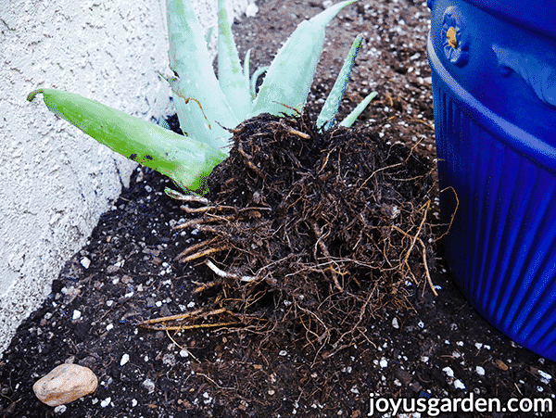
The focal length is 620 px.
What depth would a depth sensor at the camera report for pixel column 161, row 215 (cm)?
The camera is 74.4cm from pixel column 161, row 215.
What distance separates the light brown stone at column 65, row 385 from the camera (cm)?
Around 58.9cm.
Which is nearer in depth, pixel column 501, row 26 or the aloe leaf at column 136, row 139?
The closer one is pixel column 501, row 26.
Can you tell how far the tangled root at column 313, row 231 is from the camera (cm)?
61.3cm.
